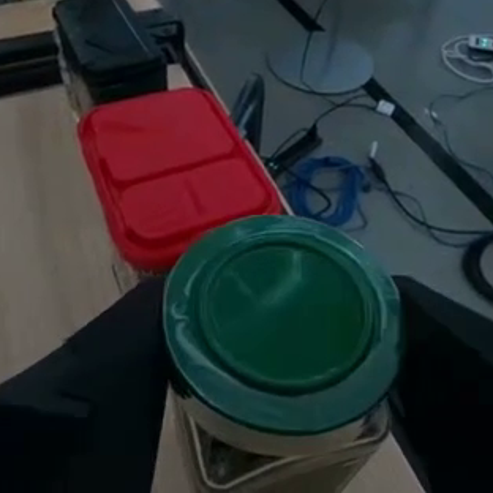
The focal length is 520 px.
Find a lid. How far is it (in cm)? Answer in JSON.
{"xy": [179, 174], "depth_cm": 15.0}
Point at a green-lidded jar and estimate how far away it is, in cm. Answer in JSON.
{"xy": [280, 302], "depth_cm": 9.2}
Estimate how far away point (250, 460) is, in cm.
9.3
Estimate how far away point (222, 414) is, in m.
0.081
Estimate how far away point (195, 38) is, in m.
2.015
